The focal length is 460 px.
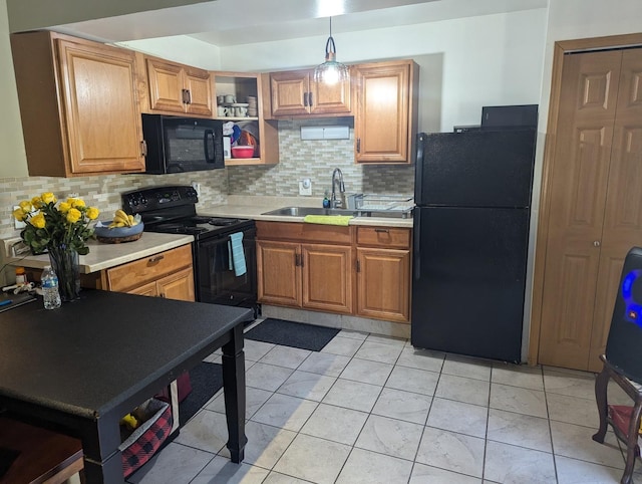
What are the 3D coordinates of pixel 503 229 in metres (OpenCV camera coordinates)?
(1.12, -0.08, 2.81)

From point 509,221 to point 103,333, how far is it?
2293mm

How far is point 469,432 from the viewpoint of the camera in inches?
90.9

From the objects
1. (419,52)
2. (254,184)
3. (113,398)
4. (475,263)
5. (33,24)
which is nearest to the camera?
(113,398)

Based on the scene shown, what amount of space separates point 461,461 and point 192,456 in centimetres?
125

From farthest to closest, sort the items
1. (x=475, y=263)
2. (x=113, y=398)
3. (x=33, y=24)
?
(x=475, y=263)
(x=33, y=24)
(x=113, y=398)

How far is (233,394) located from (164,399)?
0.50m

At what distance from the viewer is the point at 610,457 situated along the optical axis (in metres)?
2.10

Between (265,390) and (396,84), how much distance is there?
2324 millimetres

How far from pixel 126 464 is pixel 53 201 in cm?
119

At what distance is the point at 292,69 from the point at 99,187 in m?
1.83

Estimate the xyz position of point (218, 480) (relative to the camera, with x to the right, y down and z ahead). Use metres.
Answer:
(-0.45, 1.04, 1.99)

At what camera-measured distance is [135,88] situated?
2887mm

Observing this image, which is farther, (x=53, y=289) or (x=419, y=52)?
(x=419, y=52)

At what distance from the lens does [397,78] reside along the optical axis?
3369mm

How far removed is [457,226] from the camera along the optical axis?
9.53 feet

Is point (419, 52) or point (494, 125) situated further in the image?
point (419, 52)

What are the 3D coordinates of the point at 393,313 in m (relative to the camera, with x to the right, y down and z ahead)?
(0.54, 0.53, 3.40)

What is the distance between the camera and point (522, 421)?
7.86 ft

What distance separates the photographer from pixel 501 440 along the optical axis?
88.3 inches

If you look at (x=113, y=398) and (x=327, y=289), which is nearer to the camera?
(x=113, y=398)

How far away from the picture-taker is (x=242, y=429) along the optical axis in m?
2.04

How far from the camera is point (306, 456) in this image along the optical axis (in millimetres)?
2141
